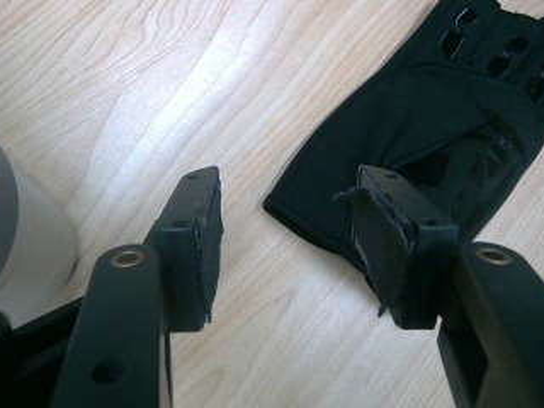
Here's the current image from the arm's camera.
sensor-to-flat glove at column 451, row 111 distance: 19.9cm
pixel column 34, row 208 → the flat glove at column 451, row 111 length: 19.9cm
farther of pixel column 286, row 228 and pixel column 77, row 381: Pixel column 286, row 228
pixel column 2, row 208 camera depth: 9.3cm
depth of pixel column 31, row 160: 17.7cm
